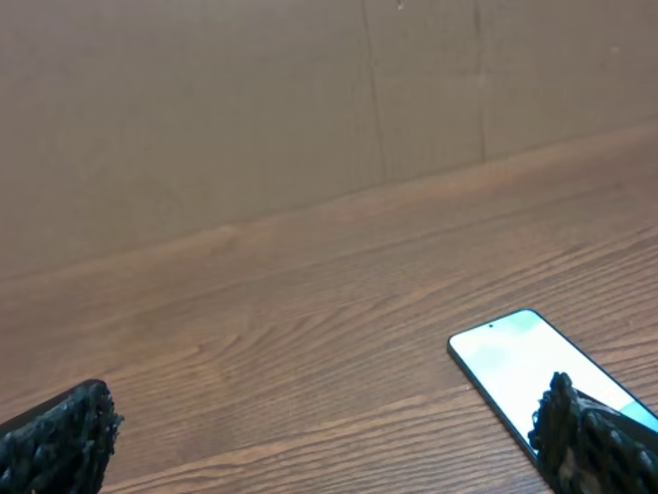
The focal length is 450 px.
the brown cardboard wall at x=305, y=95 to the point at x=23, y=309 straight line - 0.431 m
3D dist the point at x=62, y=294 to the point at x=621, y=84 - 0.810 m
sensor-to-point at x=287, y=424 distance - 0.309 m
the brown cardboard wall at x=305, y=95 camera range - 0.570 m
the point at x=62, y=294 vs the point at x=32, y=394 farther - The point at x=62, y=294
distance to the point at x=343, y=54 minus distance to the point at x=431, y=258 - 0.103 m
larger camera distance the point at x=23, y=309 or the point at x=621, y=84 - The point at x=621, y=84
